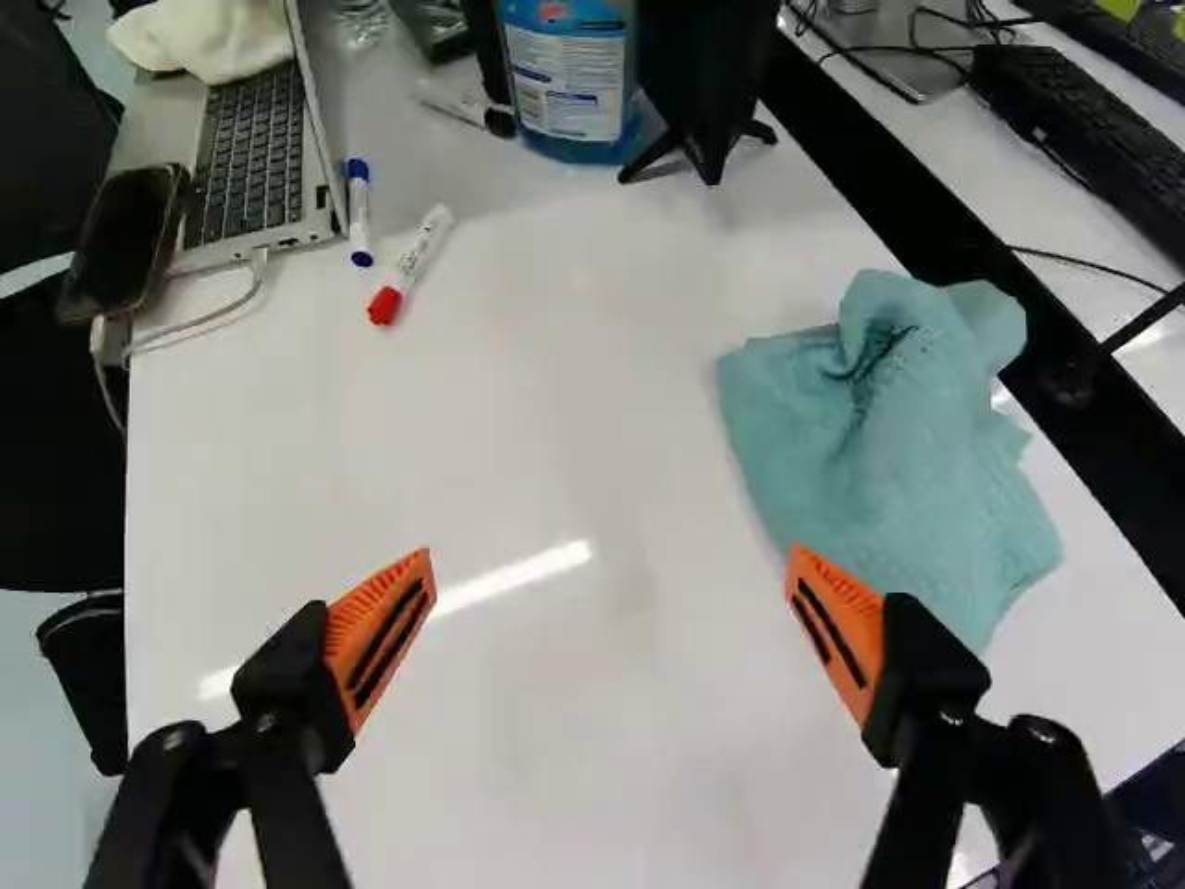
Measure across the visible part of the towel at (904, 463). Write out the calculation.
True size ≈ 16.7 cm
Edges: (748, 488), (1022, 445)
Size in the image = √((1022 − 748)² + (488 − 445)²) = 277 px
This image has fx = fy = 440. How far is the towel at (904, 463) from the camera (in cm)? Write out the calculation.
Distance from the camera = focal length × true size ÷ size in the image = 440 × 16.7 ÷ 277 = 26.5 cm
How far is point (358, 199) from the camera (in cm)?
37.9
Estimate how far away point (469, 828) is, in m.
0.224
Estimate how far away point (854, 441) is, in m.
0.268
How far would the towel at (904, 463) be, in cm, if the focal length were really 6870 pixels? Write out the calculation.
Distance from the camera = focal length × true size ÷ size in the image = 6870 × 16.7 ÷ 277 = 414.2 cm
